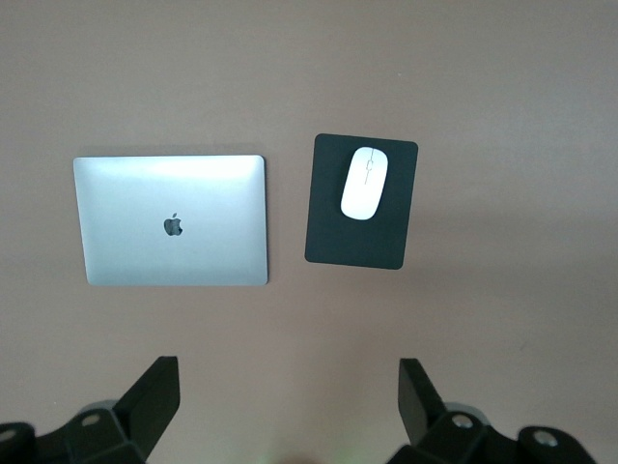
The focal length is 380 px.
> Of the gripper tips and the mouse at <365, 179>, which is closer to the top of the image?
The mouse at <365, 179>
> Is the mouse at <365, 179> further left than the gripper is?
No
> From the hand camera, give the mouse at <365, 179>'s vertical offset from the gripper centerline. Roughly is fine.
Up 11 cm
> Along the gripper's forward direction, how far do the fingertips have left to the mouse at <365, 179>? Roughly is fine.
42 cm
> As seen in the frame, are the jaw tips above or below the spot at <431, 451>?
Above
